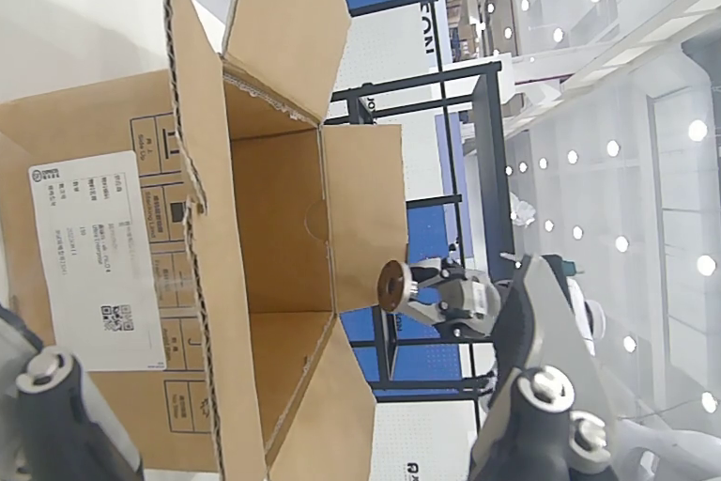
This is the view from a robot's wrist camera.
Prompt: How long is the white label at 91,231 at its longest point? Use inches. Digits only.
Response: 5.1

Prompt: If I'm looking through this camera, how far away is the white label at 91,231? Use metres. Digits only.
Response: 0.265

